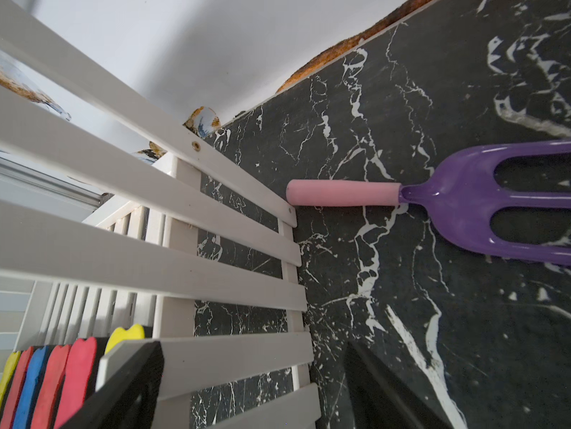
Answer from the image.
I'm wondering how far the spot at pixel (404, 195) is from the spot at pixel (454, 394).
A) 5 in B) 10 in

A)

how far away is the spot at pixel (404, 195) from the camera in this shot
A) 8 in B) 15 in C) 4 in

A)

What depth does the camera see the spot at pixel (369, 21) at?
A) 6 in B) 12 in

B)

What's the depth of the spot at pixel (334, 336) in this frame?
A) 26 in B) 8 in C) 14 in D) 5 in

B)

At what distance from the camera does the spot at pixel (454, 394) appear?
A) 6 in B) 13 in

A)

